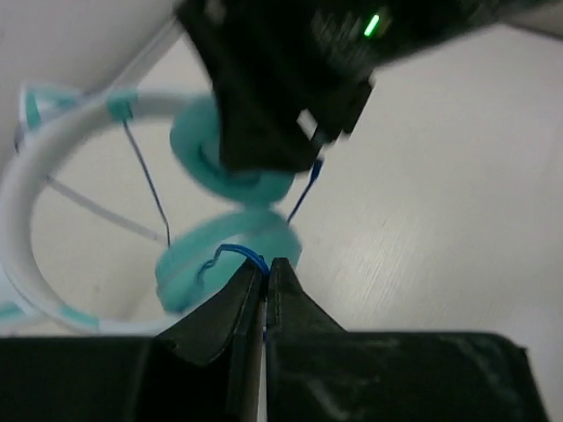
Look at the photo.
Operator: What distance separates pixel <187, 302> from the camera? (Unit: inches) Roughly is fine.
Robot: 9 in
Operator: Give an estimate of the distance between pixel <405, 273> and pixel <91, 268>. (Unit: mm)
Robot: 370 mm
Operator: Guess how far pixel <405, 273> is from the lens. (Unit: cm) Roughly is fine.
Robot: 48 cm
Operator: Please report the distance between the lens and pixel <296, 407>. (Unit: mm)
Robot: 30 mm
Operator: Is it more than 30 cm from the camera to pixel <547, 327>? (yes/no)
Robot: yes
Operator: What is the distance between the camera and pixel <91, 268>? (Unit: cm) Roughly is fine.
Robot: 51 cm
